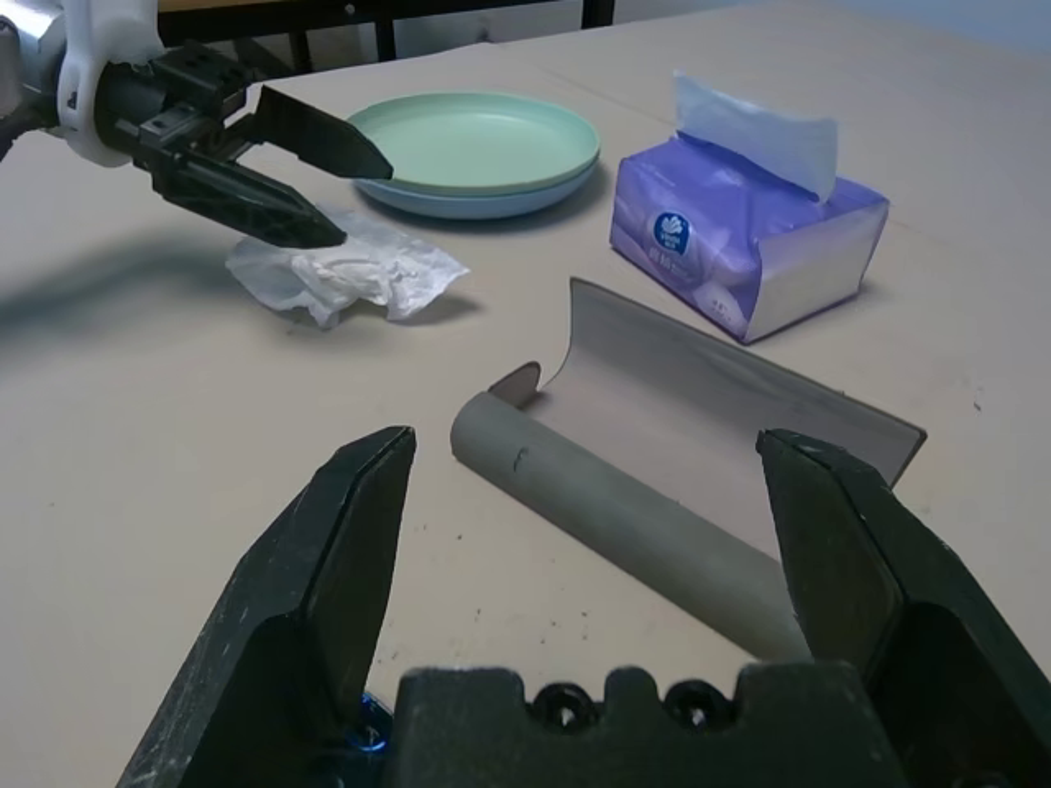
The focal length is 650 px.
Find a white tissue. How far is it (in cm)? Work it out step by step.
Position in the image: (385, 266)
Opposite edges: (324, 328), (365, 217)
Size in pixels = √((365 − 324)² + (328 − 217)²) = 118 px
Physical size ≈ 6.3 cm
Distance from the camera = focal length × physical size / size in pixels = 650 × 6.3 / 118 = 34.7 cm
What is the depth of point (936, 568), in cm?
7.9
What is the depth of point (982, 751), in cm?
6.6
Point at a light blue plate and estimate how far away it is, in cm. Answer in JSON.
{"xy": [439, 206], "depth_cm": 40.3}
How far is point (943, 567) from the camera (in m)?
0.08
